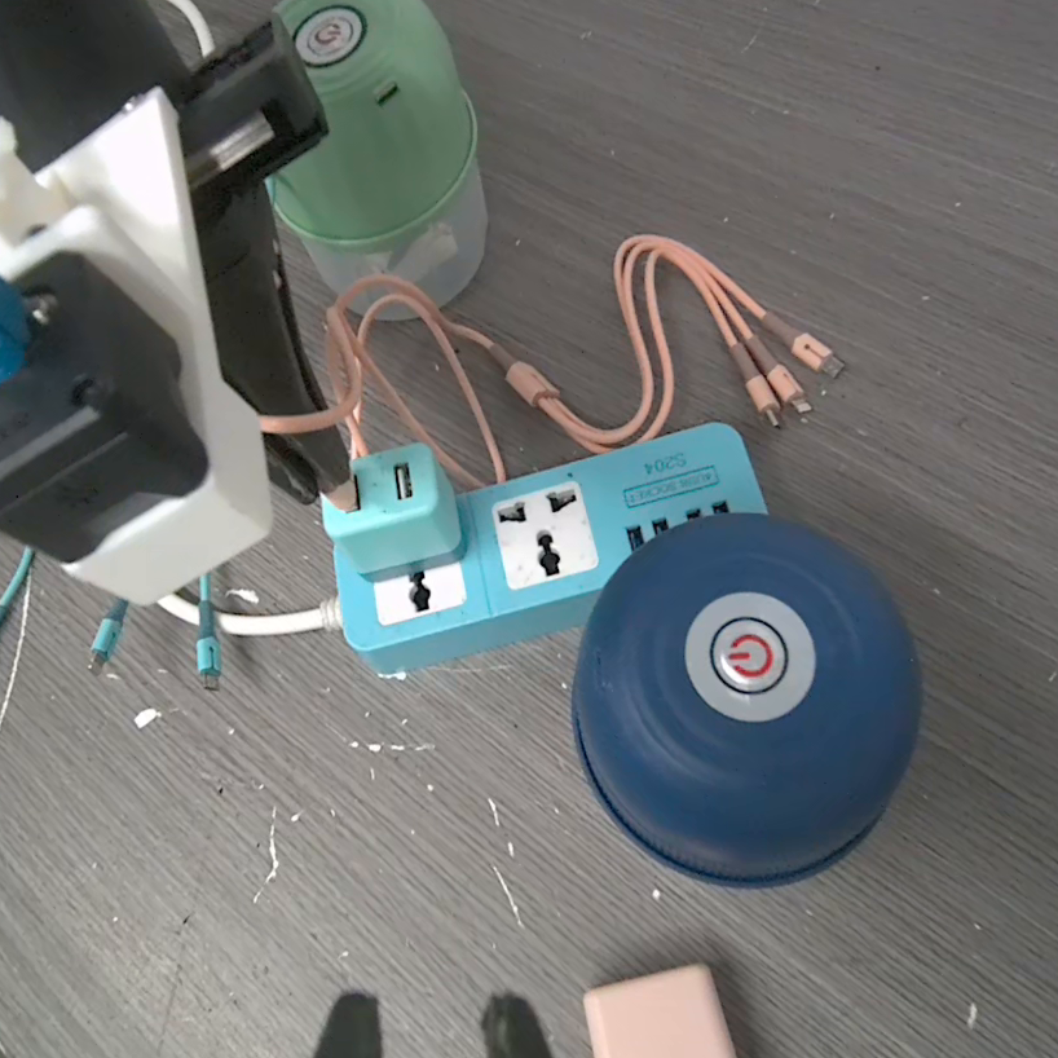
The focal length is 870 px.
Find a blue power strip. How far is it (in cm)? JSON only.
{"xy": [549, 530], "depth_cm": 31.5}
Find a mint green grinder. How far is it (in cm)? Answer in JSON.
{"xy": [377, 197], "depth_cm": 32.9}
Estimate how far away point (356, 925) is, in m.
0.313
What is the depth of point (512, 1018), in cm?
8.9
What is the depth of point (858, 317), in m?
0.358
